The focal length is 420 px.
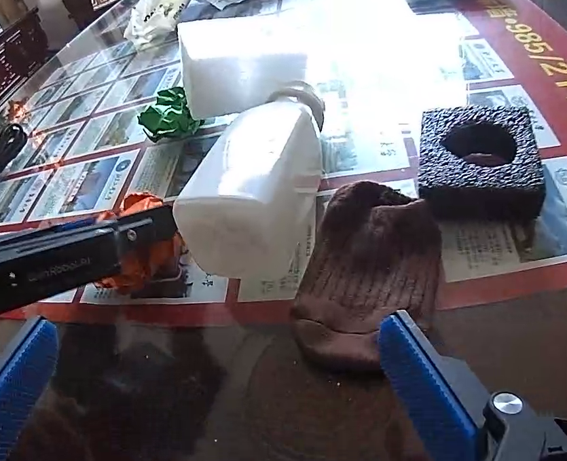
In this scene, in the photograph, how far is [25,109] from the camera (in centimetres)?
52.5

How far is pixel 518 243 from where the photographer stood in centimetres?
18.7

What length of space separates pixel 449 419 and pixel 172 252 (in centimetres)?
18.3

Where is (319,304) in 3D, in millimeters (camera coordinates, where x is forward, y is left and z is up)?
(184, -16, -33)

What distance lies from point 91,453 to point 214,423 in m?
0.065

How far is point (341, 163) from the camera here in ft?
0.853

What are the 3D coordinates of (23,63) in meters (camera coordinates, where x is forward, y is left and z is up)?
(1.572, 1.208, 0.789)

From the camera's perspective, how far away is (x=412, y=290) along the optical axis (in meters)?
0.177

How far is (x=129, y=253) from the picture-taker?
0.205 meters

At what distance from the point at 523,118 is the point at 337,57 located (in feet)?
0.651

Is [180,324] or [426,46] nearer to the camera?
[180,324]

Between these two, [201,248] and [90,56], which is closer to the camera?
[201,248]

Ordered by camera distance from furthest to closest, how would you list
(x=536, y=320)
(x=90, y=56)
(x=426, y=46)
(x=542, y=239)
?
(x=90, y=56) → (x=426, y=46) → (x=542, y=239) → (x=536, y=320)

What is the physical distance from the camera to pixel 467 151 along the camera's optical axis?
213 millimetres

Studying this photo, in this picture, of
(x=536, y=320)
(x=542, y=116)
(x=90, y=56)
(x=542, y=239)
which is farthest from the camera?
(x=90, y=56)

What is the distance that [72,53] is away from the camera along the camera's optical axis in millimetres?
664

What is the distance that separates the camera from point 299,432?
0.519ft

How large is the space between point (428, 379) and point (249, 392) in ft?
0.339

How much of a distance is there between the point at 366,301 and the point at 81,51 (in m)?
0.709

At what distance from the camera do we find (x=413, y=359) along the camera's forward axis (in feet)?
0.332

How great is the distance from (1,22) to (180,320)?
2.526m

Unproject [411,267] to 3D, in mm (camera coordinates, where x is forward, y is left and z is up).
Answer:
(186, -59, -17)

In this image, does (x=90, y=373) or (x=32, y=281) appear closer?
(x=32, y=281)
